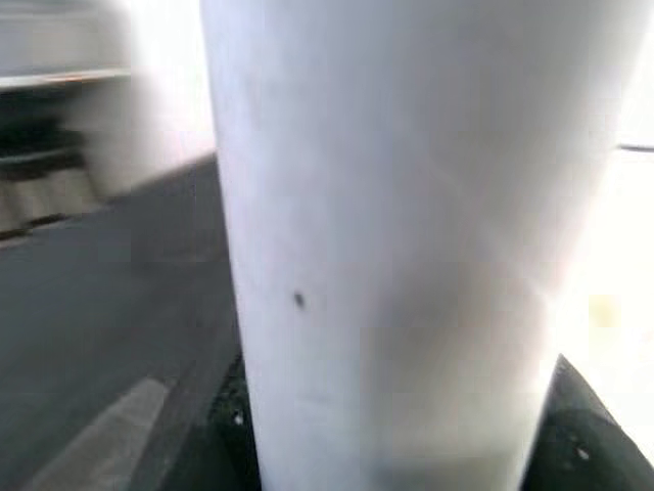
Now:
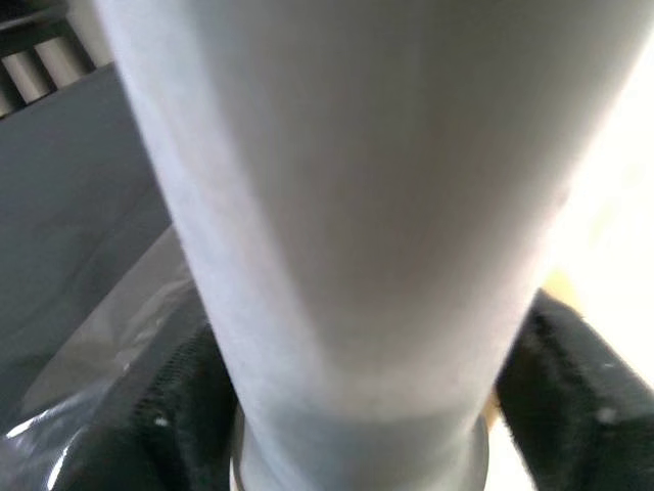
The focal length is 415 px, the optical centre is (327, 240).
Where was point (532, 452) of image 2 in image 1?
on the gripper
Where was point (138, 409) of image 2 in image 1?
on the gripper
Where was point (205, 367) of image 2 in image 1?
on the gripper
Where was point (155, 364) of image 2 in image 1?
on the gripper
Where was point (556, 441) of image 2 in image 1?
on the gripper
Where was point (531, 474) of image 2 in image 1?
out of view
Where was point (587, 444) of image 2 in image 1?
on the gripper
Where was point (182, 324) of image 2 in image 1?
on the gripper
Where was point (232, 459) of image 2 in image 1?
out of view
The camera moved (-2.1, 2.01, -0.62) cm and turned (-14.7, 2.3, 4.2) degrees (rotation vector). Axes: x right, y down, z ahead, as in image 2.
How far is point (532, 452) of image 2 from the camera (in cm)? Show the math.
Same point in image 1: it moves with the camera, so can't triangulate
Depth by eye ≈ 6.8 cm
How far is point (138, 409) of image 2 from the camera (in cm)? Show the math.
Same point in image 1: it moves with the camera, so can't triangulate
Depth by eye ≈ 5.7 cm
